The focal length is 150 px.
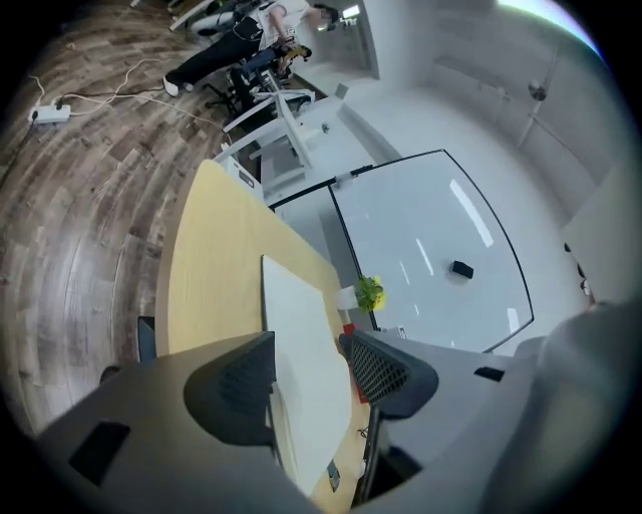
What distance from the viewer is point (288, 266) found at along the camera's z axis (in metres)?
0.272

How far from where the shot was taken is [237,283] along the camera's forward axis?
0.148 meters

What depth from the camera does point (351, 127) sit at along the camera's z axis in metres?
1.596

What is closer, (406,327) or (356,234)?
(406,327)

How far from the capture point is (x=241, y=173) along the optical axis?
3.392 ft

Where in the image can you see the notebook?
[300, 330]

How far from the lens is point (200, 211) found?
0.408ft

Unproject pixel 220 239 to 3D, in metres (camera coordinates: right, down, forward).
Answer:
(-0.104, -0.019, 0.143)

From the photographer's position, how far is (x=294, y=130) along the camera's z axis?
0.980 m

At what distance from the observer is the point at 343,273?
1060mm

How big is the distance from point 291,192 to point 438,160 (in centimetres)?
130.8

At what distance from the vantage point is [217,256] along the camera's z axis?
132mm

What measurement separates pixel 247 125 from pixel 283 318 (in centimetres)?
291.7

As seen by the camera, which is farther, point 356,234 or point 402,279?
point 356,234

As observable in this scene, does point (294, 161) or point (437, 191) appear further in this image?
point (294, 161)

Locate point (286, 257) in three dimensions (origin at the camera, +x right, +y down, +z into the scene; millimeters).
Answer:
(-61, 0, 278)

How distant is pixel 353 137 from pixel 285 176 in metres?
0.994

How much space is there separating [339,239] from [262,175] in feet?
4.420
